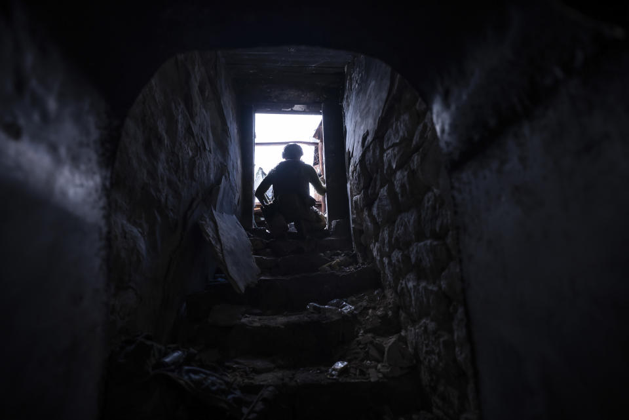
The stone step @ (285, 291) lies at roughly 2.2 m from the camera.
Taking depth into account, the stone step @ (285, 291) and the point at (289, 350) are 0.5 m apart.
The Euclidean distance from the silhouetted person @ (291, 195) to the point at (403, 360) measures 2.0 m.
